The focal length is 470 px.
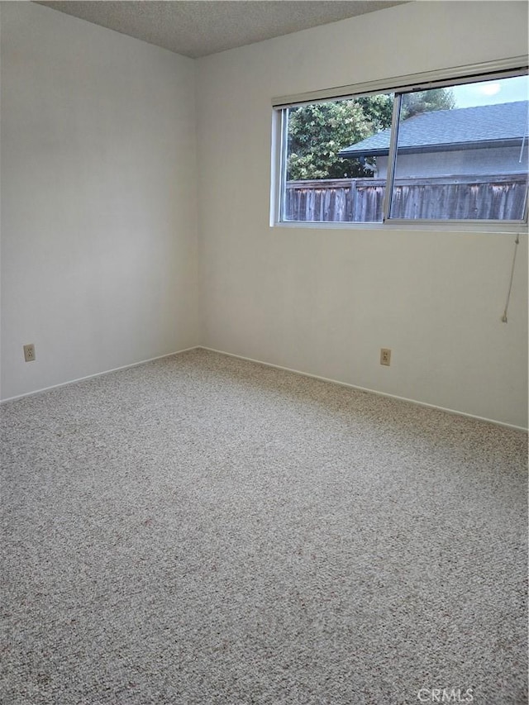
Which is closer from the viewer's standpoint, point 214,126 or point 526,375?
point 526,375

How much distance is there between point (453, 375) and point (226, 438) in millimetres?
1452

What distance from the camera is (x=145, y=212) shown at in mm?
3605

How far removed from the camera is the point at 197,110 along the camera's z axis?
12.4 ft

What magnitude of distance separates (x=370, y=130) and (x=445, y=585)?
8.68 feet

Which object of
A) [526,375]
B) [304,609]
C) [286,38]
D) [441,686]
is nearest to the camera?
[441,686]

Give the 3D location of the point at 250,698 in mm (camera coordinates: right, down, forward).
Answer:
(-35, 897, 1213)

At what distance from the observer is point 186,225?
3.94m

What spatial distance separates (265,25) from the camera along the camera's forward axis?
297 cm

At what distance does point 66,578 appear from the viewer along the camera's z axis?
63.0 inches

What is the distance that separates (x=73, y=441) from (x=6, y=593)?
1.05 m

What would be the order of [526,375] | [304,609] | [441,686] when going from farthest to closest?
1. [526,375]
2. [304,609]
3. [441,686]

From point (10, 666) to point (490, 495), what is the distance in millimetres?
1907

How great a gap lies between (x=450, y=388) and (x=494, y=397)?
260mm

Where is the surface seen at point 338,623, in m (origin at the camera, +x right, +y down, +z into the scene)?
(0.23, 0.83, 1.44)

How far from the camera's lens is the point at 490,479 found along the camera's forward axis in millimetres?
2219

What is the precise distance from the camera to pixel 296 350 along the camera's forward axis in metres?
3.63

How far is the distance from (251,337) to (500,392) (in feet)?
6.28

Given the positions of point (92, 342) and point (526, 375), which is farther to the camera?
point (92, 342)

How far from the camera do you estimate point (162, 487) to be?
213 centimetres

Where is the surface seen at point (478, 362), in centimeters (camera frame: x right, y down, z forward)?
(128, 6, 279)

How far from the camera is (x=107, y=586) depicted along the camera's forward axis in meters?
1.57

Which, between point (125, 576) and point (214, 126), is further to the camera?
point (214, 126)
